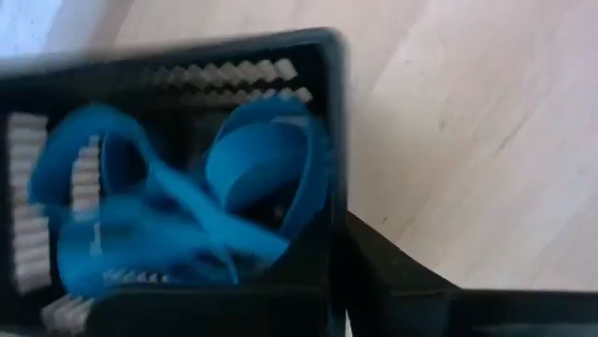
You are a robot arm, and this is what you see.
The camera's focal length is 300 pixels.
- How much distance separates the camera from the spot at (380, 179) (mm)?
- 148 mm
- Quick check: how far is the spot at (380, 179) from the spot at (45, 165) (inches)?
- 6.9 in
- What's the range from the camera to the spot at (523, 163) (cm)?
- 13.1 cm
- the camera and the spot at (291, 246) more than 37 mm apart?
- yes
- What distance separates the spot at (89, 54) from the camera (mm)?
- 187 mm
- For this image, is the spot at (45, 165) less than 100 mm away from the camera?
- no
